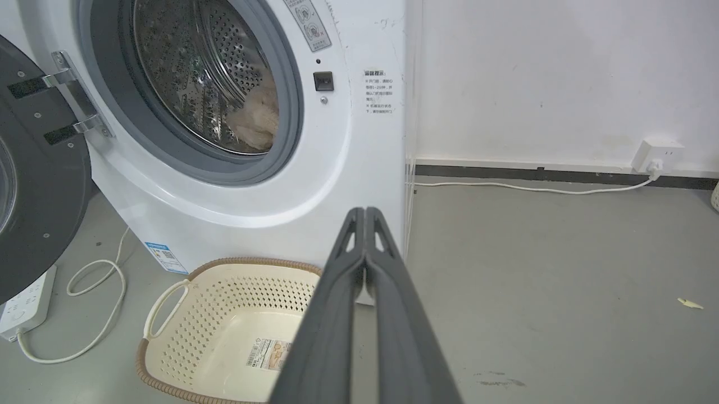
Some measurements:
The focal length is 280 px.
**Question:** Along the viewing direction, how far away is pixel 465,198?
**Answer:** about 33.7 inches

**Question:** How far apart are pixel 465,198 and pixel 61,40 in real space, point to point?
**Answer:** about 36.8 inches

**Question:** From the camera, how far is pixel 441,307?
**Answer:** about 23.4 inches

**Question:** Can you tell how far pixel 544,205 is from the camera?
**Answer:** about 31.4 inches

